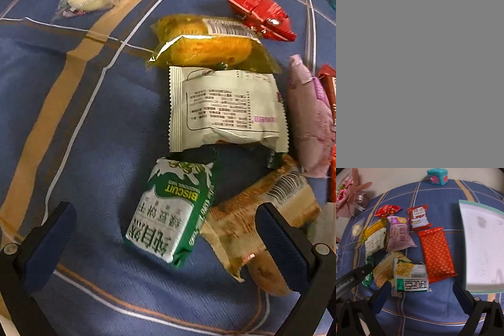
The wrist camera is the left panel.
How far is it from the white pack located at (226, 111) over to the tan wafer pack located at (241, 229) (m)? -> 0.074m
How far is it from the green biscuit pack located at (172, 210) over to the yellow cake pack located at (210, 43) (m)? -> 0.121m
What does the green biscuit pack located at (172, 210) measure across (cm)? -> 4.2cm
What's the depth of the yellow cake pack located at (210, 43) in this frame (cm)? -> 14.6cm
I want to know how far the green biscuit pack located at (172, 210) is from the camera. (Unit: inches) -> 4.6in
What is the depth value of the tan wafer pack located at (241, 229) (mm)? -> 115mm
